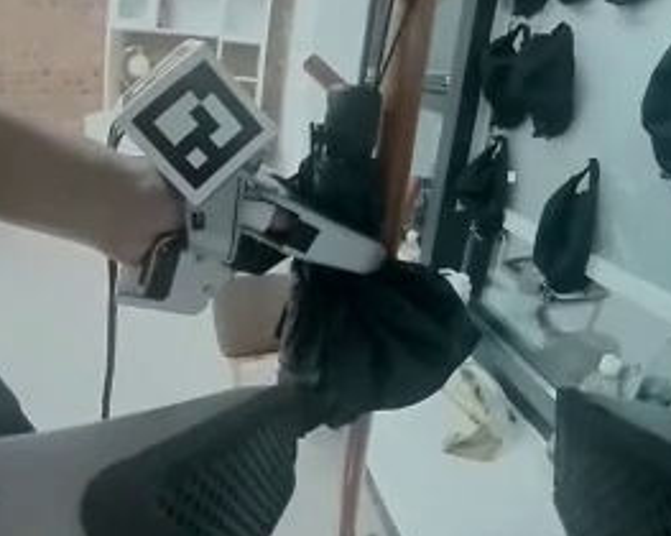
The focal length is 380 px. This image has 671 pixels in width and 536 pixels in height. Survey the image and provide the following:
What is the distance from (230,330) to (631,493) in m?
1.064

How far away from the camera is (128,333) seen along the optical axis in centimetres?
162.4

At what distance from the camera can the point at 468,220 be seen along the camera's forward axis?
3.641ft

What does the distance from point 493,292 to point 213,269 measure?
113.7 cm

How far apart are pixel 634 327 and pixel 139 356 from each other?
1645 mm

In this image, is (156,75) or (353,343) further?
(353,343)

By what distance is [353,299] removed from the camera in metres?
0.296

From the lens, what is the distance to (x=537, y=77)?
662 millimetres

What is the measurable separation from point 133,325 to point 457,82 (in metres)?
1.604

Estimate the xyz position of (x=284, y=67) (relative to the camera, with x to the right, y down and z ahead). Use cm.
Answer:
(-39.5, -135.3, 246.0)

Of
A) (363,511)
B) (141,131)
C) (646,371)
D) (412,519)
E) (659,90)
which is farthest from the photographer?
(363,511)

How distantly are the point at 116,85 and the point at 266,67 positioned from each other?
39.73 inches

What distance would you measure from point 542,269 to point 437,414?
1.356 ft

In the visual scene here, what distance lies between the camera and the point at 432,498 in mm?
803

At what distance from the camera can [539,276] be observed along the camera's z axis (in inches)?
39.59

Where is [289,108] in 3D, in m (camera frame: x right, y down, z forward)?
(-0.301, -0.942, 2.214)

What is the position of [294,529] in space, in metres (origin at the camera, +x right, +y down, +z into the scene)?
(-0.130, 0.691, 0.973)

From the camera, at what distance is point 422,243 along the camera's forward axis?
3.911ft

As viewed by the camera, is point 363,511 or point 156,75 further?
point 363,511

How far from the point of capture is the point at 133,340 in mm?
1591

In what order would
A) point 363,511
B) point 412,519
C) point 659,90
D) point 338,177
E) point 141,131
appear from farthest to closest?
point 363,511
point 412,519
point 659,90
point 338,177
point 141,131

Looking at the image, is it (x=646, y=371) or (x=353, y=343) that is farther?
(x=646, y=371)

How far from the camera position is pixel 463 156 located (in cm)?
100.2
